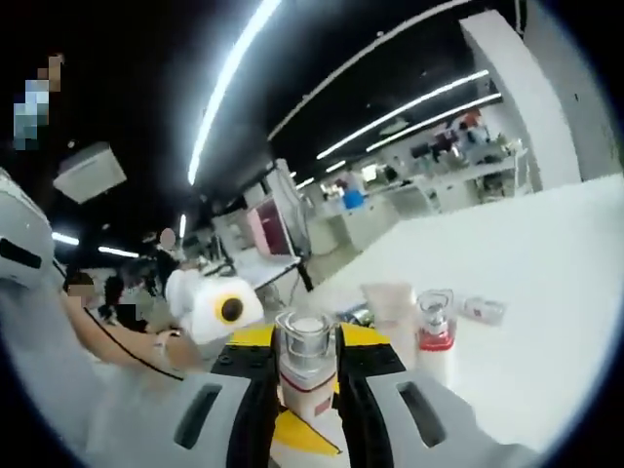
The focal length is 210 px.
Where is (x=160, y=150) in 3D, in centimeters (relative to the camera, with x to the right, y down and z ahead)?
(-216.1, -123.2, 226.0)

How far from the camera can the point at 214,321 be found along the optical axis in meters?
0.146

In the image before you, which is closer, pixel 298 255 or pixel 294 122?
pixel 298 255

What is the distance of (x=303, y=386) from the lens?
0.093m

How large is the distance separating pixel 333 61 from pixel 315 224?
2.856 metres

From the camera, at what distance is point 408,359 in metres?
0.184

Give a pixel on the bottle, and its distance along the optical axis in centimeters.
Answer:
(305, 356), 9.2 centimeters

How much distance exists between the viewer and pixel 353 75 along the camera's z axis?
2492 millimetres

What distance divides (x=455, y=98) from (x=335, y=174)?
3736 mm

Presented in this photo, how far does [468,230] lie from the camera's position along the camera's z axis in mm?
604

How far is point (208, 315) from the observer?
0.473 ft

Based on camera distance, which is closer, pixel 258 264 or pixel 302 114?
pixel 258 264

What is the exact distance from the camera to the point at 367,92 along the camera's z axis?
300.1 centimetres

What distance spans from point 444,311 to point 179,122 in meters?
2.999

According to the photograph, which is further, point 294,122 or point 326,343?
point 294,122

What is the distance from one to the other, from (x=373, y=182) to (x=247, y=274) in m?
4.805

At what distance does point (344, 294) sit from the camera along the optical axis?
61.0cm

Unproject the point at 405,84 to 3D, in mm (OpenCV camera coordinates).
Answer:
(1801, -2815, 2783)
